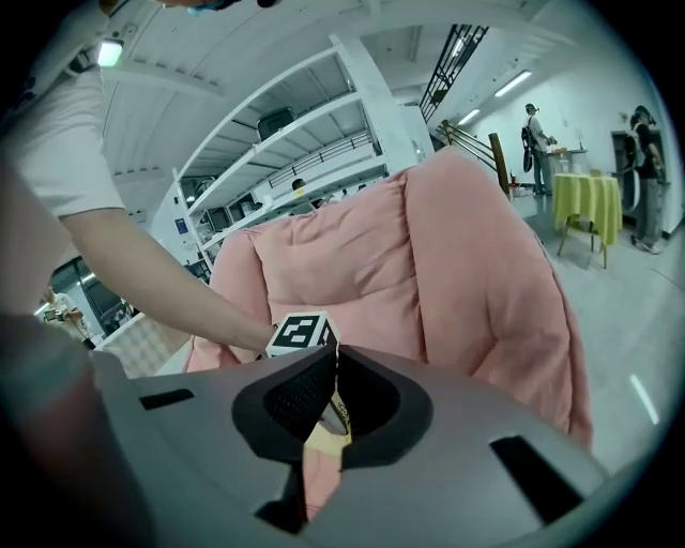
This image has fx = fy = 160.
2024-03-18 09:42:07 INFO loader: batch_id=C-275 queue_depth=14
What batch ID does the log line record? C-275
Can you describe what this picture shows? A wide-angle view from a gripper in front of a padded pink seat, with a person's arm reaching in from the left and shelves, a table and people in a large white room behind.
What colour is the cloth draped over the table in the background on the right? Yellow-green
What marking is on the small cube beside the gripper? A blocky black-and-white square pattern
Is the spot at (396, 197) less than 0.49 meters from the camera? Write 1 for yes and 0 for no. 1
